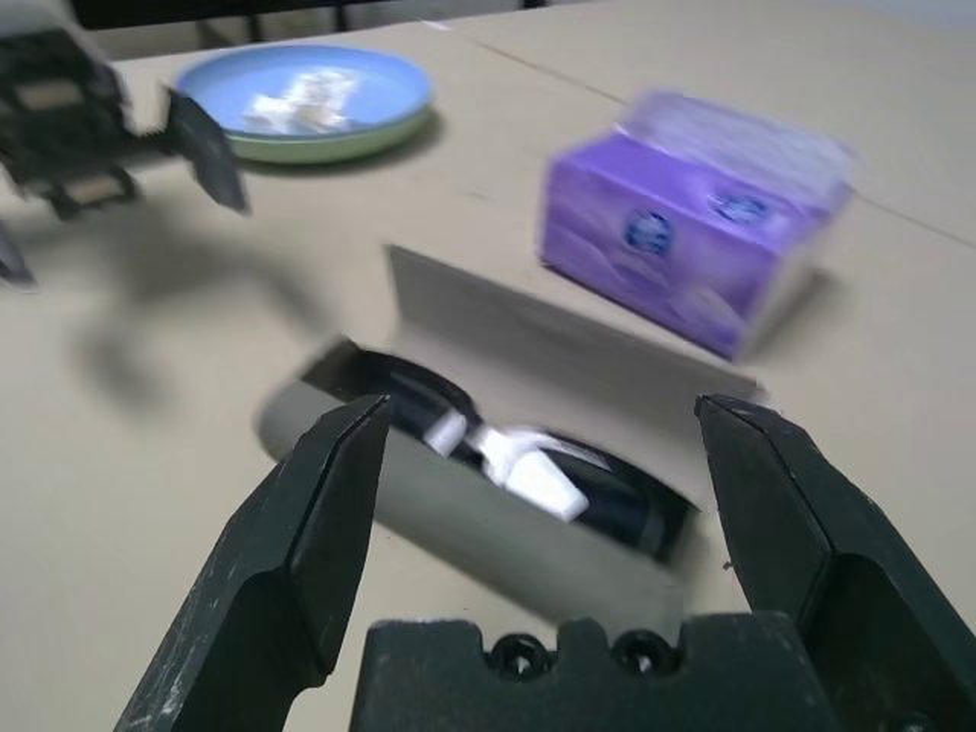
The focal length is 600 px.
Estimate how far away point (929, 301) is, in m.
0.326
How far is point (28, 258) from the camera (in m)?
0.323
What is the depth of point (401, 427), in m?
0.207
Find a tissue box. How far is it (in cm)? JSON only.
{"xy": [693, 214], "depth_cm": 26.1}
